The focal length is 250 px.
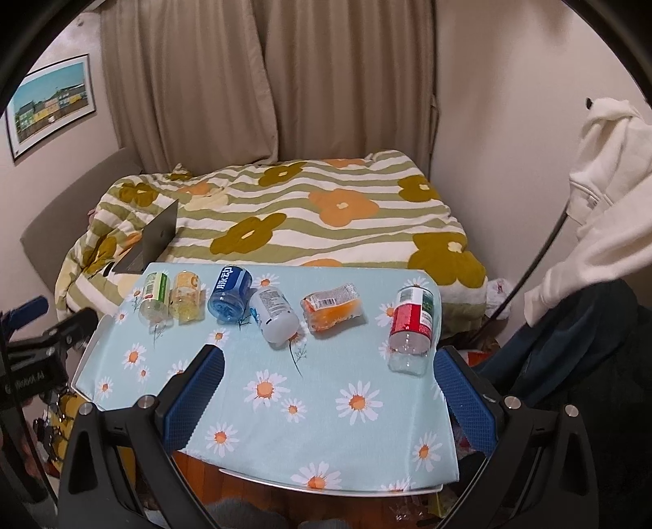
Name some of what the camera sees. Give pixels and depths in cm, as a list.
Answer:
- light blue daisy cloth [326,406]: 31.6 cm

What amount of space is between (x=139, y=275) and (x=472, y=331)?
1250 mm

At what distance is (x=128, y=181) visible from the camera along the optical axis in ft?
3.406

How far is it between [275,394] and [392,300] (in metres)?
0.260

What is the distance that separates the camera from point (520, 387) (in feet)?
0.953

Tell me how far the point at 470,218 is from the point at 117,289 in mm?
1575

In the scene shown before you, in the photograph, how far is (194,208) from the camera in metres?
1.070

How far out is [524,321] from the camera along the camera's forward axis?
642 millimetres

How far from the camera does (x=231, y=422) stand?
0.971 feet

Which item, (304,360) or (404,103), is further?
(404,103)

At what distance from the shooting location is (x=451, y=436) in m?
0.232

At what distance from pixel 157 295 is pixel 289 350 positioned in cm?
28.3

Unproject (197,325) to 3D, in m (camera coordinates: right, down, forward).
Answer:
(-0.244, 0.092, 0.419)

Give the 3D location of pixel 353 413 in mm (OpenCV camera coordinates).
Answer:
(36, 188, 307)

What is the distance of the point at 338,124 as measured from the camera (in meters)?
1.380

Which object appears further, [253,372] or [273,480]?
[253,372]

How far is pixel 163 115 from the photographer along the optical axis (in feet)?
3.893

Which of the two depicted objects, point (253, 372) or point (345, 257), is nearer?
point (253, 372)
